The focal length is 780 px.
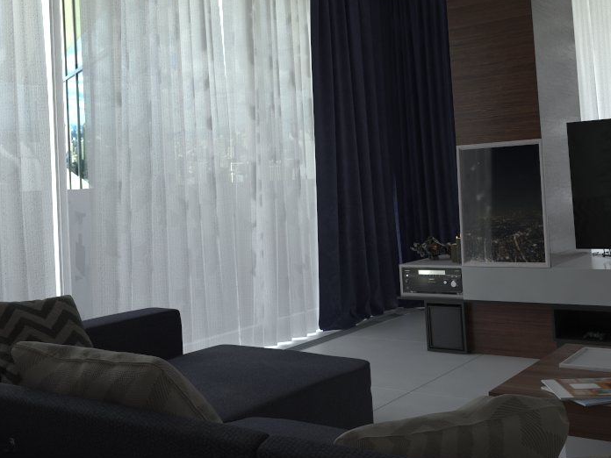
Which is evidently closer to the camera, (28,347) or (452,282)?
(28,347)

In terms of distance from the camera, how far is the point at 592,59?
5551 millimetres

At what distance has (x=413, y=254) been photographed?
6.42 meters

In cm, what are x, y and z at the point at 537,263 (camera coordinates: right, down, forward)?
(126, 18, 433)

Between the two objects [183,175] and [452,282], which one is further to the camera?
[452,282]

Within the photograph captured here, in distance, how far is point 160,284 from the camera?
4.24 meters

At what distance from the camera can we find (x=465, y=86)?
4521 millimetres

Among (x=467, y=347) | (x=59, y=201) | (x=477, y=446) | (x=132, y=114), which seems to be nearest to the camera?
(x=477, y=446)

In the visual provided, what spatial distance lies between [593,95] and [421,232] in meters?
1.65

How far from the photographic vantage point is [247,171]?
15.9 ft

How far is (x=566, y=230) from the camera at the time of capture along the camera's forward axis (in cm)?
459

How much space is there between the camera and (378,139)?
612 cm

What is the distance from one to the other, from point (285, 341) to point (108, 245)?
64.2 inches

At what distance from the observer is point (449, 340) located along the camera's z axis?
4.66 meters

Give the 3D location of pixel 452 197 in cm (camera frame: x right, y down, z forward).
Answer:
(115, -25, 616)

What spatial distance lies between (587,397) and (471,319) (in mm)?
2270

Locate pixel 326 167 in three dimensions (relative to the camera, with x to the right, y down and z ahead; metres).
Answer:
(0.15, -0.45, 5.57)

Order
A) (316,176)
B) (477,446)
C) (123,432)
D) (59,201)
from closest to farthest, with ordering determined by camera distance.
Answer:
1. (477,446)
2. (123,432)
3. (59,201)
4. (316,176)

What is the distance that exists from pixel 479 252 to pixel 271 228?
1.32 meters

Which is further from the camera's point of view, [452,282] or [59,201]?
[452,282]

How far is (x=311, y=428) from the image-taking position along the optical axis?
7.73 feet

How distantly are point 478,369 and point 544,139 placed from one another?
4.28ft

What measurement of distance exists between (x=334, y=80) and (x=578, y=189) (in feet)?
6.72
